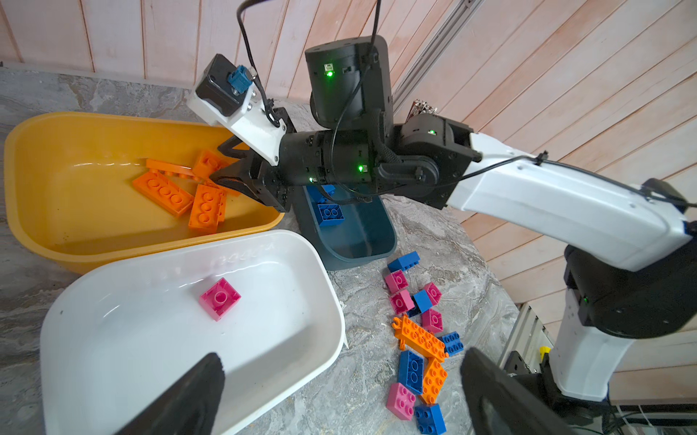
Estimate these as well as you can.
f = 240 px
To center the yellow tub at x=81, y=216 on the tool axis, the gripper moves 280 millimetres to the left and 24 millimetres down.
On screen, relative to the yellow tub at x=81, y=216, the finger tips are lower.
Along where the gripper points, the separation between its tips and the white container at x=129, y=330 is 114 millimetres.
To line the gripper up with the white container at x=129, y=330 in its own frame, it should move 209 millimetres to the left and 109 millimetres down.
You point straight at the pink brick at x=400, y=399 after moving 86 millimetres to the right and 268 millimetres down.
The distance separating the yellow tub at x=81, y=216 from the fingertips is 336 millimetres.
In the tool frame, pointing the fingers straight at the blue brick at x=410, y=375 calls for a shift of 108 millimetres to the right and 266 millimetres down.
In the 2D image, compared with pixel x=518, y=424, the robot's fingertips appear higher.
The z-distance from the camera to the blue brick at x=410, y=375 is 366 millimetres.
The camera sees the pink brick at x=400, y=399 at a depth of 339 millimetres.
